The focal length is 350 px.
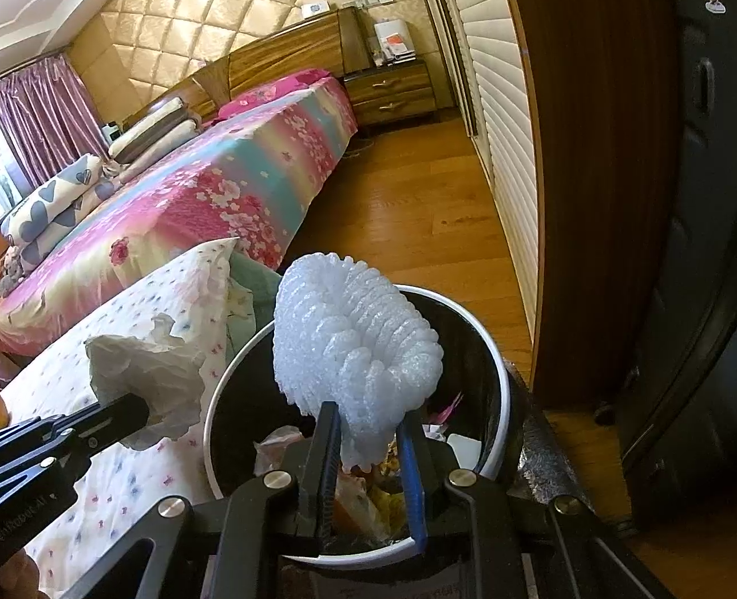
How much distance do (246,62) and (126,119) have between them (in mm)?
1285

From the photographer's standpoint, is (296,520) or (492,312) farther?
(492,312)

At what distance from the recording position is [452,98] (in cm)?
201.8

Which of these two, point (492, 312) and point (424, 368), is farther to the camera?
point (492, 312)

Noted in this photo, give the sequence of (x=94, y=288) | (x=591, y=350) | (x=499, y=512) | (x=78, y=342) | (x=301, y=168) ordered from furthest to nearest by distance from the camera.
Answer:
1. (x=301, y=168)
2. (x=94, y=288)
3. (x=591, y=350)
4. (x=78, y=342)
5. (x=499, y=512)

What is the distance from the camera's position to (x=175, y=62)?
6.433 ft

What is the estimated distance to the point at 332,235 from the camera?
1295mm

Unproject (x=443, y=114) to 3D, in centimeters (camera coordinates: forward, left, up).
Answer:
(198.0, -47.1, 116.6)

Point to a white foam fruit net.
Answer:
[357, 340]

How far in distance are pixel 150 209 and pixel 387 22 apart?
194.7 cm

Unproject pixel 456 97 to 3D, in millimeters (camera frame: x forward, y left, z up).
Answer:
(1989, -568, 1320)

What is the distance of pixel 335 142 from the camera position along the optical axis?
5.114ft

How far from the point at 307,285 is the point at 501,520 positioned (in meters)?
0.112

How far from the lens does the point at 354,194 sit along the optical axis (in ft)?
4.935

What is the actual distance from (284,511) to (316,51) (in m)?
2.444

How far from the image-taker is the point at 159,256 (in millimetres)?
629

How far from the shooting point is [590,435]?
499mm

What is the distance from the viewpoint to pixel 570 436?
1.694 ft
